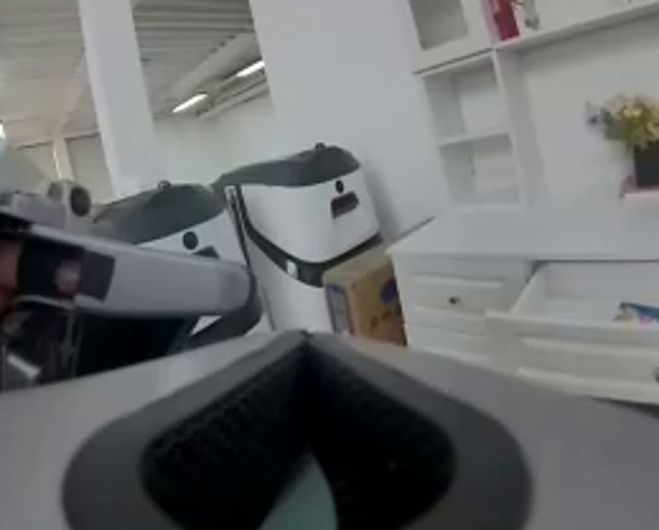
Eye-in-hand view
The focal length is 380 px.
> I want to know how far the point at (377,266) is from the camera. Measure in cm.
Roughly 125.5 centimetres
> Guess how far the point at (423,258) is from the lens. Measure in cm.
Roughly 105.4 centimetres
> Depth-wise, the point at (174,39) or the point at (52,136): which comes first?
The point at (174,39)
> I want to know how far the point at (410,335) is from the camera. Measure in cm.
Roughly 119.4 centimetres
